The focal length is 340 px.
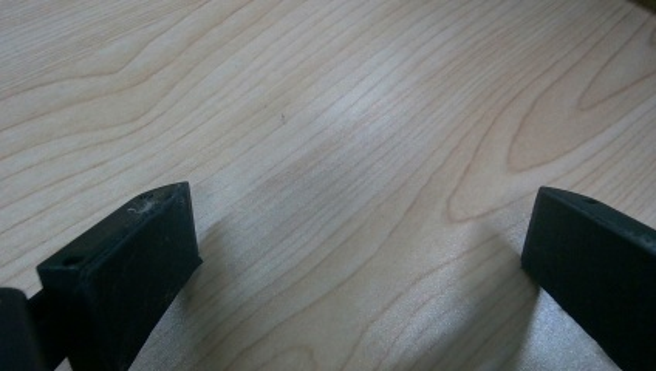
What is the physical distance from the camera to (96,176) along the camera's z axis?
106mm

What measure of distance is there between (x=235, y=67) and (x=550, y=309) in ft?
0.42

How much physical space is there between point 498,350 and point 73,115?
0.15 metres

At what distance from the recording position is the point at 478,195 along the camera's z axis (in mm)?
104

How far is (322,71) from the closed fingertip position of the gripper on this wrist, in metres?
0.05

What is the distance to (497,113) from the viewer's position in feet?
0.38

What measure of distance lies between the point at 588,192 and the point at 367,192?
70mm

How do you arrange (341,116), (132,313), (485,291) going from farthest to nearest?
(341,116), (485,291), (132,313)

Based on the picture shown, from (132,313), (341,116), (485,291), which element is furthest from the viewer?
(341,116)

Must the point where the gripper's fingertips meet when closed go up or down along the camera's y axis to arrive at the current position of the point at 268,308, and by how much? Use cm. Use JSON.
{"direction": "down", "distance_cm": 2.5}

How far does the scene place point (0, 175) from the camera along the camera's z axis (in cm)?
10.6

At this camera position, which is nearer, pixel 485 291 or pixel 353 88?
pixel 485 291

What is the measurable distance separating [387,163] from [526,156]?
4.6 cm

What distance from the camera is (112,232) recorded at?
0.06m

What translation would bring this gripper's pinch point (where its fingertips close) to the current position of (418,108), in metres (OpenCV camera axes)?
(0.022, -0.034, 0.004)

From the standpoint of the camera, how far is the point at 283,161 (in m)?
0.11

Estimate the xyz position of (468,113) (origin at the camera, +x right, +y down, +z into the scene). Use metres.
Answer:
(0.049, -0.025, 0.117)

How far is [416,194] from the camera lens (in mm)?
104

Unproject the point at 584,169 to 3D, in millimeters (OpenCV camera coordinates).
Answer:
(83, -5, 108)

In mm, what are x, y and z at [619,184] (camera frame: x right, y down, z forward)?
(93, 0, 106)

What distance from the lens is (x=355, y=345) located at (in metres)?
0.09

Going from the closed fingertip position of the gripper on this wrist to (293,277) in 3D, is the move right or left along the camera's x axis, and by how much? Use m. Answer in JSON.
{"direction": "left", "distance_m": 0.019}

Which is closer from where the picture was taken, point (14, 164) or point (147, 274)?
point (147, 274)

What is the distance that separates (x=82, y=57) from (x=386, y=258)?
5.27 inches

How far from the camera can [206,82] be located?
122 millimetres

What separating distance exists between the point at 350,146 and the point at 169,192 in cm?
5.7
